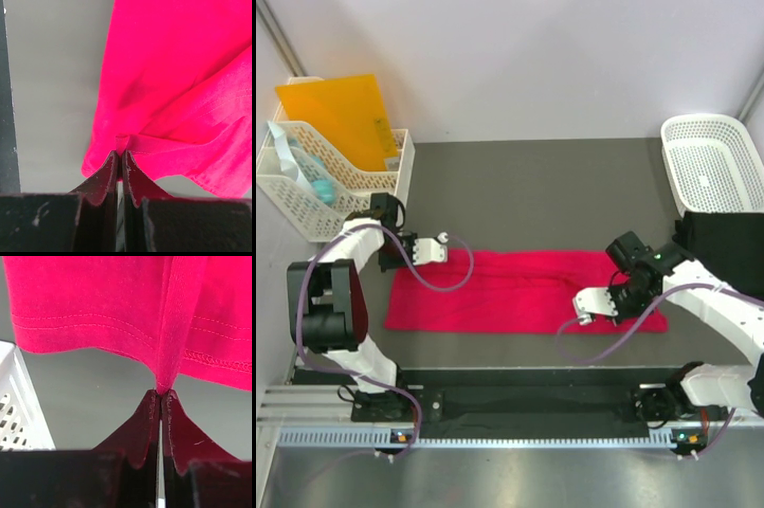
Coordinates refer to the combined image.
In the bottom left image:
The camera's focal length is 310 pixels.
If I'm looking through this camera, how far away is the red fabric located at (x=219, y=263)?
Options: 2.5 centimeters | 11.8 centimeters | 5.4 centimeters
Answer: 11.8 centimeters
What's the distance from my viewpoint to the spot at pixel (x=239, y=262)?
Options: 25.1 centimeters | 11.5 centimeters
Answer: 11.5 centimeters
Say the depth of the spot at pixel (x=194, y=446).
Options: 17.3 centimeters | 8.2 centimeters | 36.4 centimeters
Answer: 8.2 centimeters
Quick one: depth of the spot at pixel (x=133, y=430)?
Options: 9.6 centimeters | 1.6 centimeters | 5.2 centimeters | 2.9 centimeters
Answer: 9.6 centimeters
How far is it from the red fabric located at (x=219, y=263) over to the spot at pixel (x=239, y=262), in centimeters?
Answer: 0.8 centimeters
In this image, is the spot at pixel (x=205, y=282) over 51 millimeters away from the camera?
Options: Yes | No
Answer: Yes
